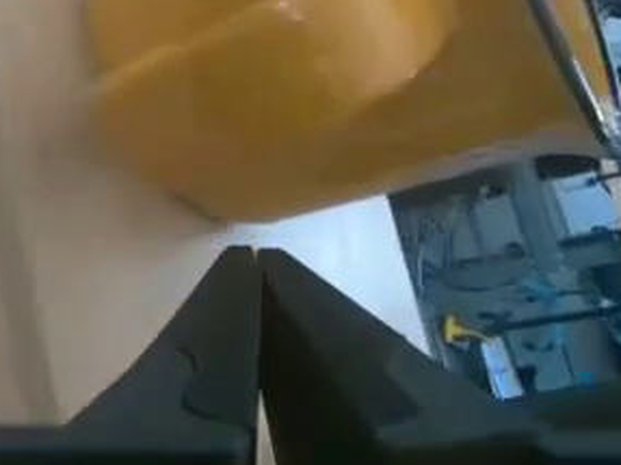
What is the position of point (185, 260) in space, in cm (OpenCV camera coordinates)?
(-3.1, 0.7, 17.3)

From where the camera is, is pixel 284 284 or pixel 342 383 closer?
pixel 342 383

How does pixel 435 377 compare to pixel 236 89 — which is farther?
pixel 236 89

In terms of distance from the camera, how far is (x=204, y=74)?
124mm

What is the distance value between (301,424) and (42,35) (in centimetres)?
11.3

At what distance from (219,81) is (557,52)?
0.057 m

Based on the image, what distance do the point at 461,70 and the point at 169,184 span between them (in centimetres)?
7.1

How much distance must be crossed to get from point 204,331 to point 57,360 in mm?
68

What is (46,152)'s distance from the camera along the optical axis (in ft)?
0.464

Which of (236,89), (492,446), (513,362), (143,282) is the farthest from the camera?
(513,362)

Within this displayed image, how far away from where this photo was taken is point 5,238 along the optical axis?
0.140 m

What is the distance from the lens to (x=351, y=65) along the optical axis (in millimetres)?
118

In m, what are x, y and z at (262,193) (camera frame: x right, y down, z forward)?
(-0.011, -0.009, 0.166)

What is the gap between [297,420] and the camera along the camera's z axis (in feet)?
0.245

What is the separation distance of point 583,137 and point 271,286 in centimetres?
7.7

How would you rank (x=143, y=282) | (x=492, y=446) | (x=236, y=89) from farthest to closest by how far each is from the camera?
(x=143, y=282), (x=236, y=89), (x=492, y=446)

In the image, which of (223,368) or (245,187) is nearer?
(223,368)

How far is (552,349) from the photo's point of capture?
103.15 inches

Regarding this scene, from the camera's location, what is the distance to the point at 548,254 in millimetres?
2532

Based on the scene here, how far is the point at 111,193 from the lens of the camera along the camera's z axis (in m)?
0.153

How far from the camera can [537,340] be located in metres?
2.610

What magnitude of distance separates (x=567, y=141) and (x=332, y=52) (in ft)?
0.184

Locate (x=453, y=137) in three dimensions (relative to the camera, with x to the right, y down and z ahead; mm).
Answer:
(27, -19, 144)
